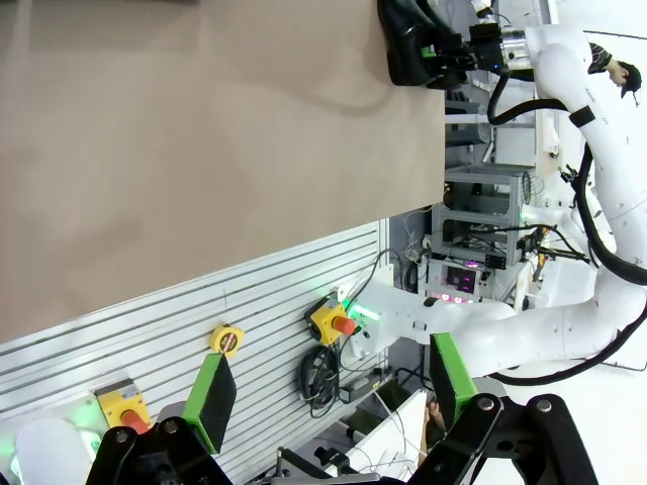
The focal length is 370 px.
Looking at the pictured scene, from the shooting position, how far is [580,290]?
2.226m

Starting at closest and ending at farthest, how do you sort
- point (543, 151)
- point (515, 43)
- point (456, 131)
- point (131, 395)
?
point (131, 395) → point (515, 43) → point (543, 151) → point (456, 131)

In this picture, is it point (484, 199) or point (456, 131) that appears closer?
point (456, 131)

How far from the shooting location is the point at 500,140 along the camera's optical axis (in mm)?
3529

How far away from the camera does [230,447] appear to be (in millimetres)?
734

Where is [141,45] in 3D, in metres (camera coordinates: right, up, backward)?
(-0.215, 0.237, -0.347)

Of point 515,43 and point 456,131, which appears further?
point 456,131

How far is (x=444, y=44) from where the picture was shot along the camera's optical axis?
2.095ft

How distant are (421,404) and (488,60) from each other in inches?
39.77

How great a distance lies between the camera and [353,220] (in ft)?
2.252

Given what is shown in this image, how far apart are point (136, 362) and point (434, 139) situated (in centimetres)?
82.0

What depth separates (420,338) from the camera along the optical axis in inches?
32.68

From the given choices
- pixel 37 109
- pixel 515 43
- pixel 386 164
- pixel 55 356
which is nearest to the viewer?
pixel 37 109

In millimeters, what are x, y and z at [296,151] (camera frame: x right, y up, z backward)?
(-44, 151, -555)

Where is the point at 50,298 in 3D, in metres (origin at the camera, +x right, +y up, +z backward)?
(-0.304, -0.056, -0.324)

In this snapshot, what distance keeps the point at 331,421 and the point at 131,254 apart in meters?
0.792

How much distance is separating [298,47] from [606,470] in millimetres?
3349

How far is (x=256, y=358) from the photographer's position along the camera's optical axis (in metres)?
0.751

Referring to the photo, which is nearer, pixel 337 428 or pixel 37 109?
pixel 37 109

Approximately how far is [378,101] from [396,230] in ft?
6.413

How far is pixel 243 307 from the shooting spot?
27.73 inches

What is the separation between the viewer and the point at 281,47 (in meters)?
0.494

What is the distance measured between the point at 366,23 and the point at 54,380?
83.5 cm
